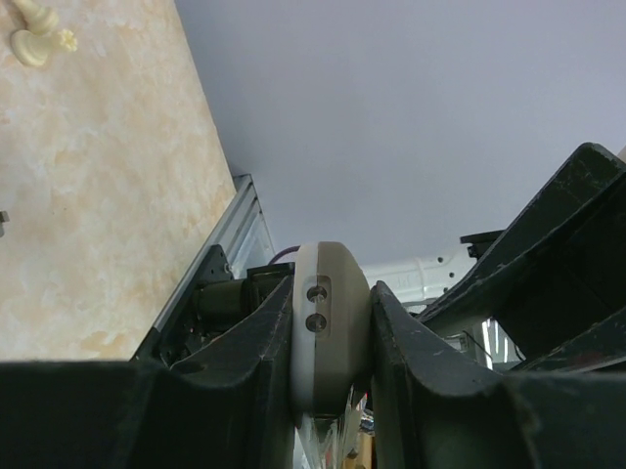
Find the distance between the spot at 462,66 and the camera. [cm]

61.5

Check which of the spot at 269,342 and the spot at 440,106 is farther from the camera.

spot at 440,106

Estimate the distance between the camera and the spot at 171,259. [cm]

47.4

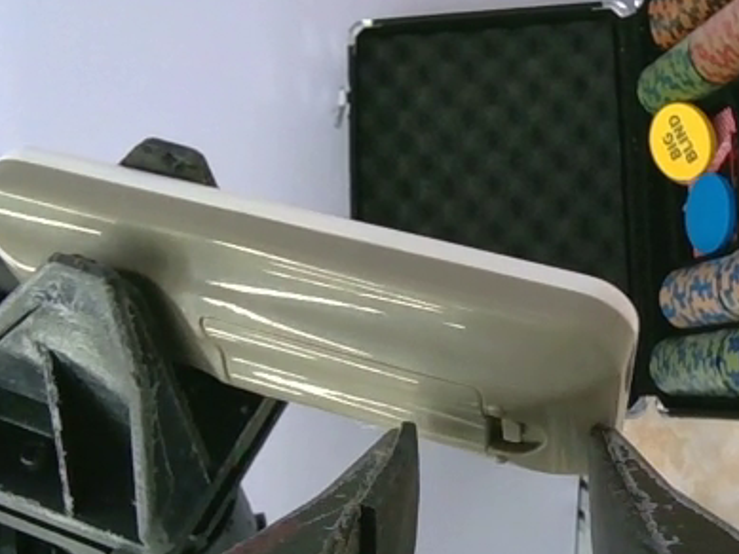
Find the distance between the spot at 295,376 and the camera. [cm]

16.6

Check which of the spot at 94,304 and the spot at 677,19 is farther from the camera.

spot at 677,19

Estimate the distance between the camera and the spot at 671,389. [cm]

50.3

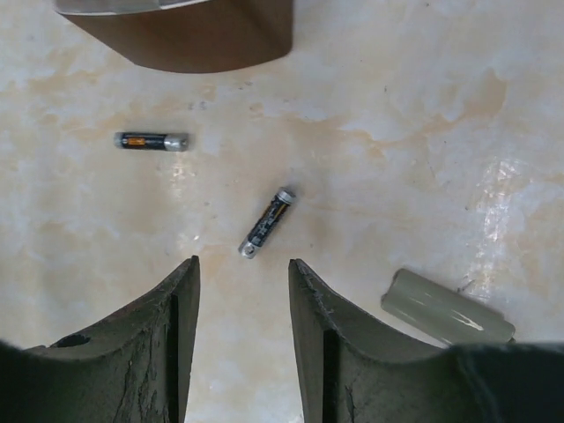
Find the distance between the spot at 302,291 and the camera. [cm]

10.8

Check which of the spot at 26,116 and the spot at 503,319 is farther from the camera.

spot at 26,116

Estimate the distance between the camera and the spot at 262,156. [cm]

20.4

